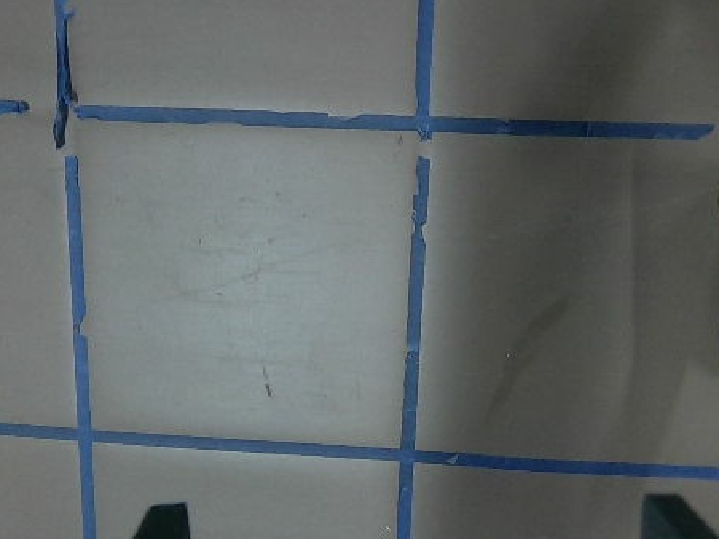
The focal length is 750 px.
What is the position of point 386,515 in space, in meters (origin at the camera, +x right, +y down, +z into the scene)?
(0.020, 0.179, 0.546)

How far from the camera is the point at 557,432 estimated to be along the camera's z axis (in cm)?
52.7

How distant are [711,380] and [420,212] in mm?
230

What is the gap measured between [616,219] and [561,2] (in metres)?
0.14

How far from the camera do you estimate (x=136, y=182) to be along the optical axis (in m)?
0.49

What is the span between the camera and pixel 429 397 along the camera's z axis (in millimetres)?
523

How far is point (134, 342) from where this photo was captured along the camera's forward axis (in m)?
0.53

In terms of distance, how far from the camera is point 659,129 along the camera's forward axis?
46.7 cm

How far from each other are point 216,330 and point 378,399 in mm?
123

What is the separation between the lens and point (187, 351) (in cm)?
52.5

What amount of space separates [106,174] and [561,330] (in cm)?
32.2

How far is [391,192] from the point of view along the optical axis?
0.48 meters

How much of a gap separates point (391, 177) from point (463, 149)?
0.05m

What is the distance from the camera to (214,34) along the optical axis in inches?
18.19

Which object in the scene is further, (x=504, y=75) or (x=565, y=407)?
(x=565, y=407)

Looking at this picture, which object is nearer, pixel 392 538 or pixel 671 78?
pixel 671 78

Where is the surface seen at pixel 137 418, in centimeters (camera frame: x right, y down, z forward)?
(-16.0, 10.8, 54.4)

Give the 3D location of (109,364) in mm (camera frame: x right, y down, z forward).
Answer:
(-178, 67, 534)

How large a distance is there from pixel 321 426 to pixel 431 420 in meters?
0.08

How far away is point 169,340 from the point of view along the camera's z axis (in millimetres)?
524

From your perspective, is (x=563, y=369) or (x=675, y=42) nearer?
(x=675, y=42)
